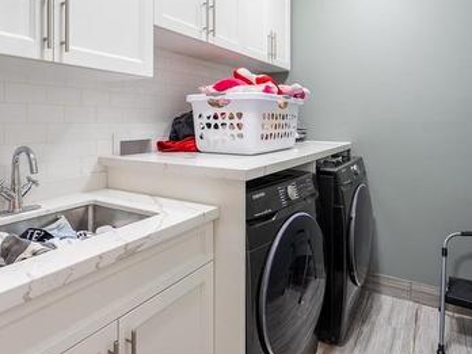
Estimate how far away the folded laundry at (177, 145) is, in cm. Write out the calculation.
Opposite edges: (156, 144), (196, 144)
Physical size: about 22.5 cm
Size in the image = 196 - 156 = 40 px
Focal length: about 330 px
Distance from the camera = focal length * physical size / size in the image = 330 * 22.5 / 40 = 185.6 cm
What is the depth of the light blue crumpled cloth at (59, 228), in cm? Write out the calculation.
Opposite edges: (58, 216), (74, 238)
Physical size: about 10.3 cm
Size in the image = sqrt((74 - 58)^2 + (238 - 216)^2) = 27 px
Distance from the camera = focal length * physical size / size in the image = 330 * 10.3 / 27 = 125.9 cm
